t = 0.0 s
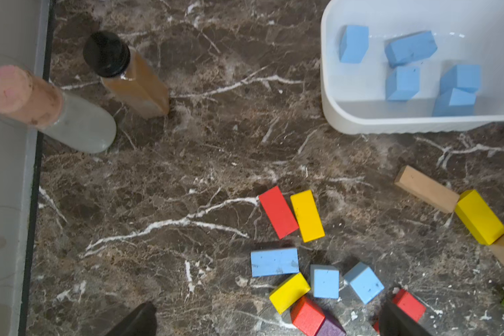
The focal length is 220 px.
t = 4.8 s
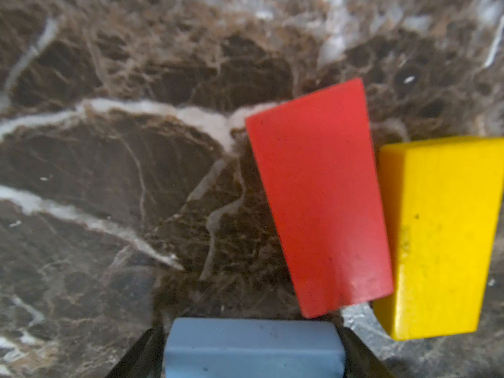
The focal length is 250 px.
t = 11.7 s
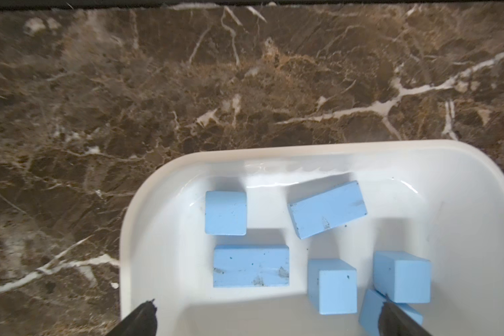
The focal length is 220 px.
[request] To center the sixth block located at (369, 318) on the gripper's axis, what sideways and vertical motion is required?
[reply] Aligning the claw with the sixth block located at (369, 318) in the gripper's frame takes 84 millimeters right and 86 millimeters down.
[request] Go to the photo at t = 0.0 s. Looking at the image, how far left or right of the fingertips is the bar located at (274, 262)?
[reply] In the left-right direction, the bar located at (274, 262) is displaced from the claw by 10 millimeters right.
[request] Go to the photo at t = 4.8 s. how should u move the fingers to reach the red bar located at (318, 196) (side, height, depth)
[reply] Measured from the fingertips in the gripper frame, the red bar located at (318, 196) lies 19 millimeters right, 59 millimeters up and 3 millimeters back.
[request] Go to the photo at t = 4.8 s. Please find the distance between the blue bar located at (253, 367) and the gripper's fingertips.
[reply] The blue bar located at (253, 367) sits 13 millimeters from the gripper's fingertips.
